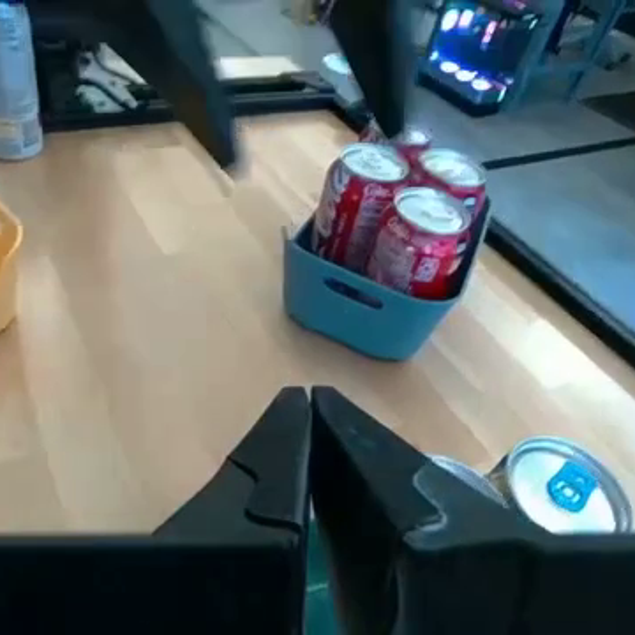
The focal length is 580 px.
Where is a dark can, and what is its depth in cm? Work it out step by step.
Pixel: (413, 261)
Opposite edges: (403, 292), (437, 190)
Span in the image = √((437 - 403)² + (292 - 190)²) = 108 px
Real span ≈ 8.0 cm
Distance from the camera = focal length · real span / span in the image = 580 · 8.0 / 108 = 43.0 cm
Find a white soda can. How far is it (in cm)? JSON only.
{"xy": [18, 131], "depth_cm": 58.7}
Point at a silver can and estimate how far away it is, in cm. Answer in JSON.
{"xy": [554, 484], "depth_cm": 23.5}
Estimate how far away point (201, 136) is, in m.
0.198
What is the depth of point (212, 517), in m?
0.061
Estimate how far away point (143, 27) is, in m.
0.181
